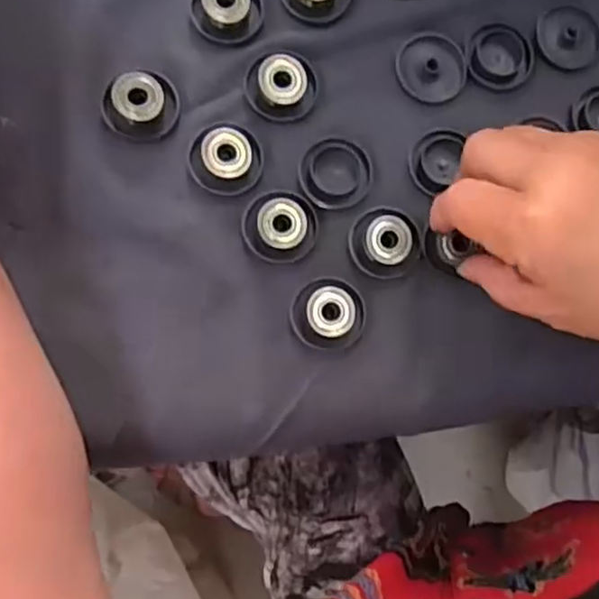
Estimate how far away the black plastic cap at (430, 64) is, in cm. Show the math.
Endpoints: (431, 33), (431, 104)
Actual size ≈ 3.5 cm
Size in the image = 104 - 33 = 71 px
Focal length ≈ 700 px
Distance = focal length × actual size / size in the image = 700 × 3.5 / 71 = 34.5 cm
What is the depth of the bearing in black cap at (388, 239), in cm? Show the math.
Endpoints: (349, 244), (419, 244)
Actual size ≈ 3.2 cm
Size in the image = 419 - 349 = 70 px
Distance = focal length × actual size / size in the image = 700 × 3.2 / 70 = 32.0 cm
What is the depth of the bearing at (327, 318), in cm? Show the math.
Endpoints: (291, 313), (364, 313)
Actual size ≈ 3.3 cm
Size in the image = 364 - 291 = 73 px
Distance = focal length × actual size / size in the image = 700 × 3.3 / 73 = 31.6 cm
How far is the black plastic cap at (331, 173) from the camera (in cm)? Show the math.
Endpoints: (300, 173), (370, 173)
Actual size ≈ 3.3 cm
Size in the image = 370 - 300 = 70 px
Distance = focal length × actual size / size in the image = 700 × 3.3 / 70 = 33.0 cm
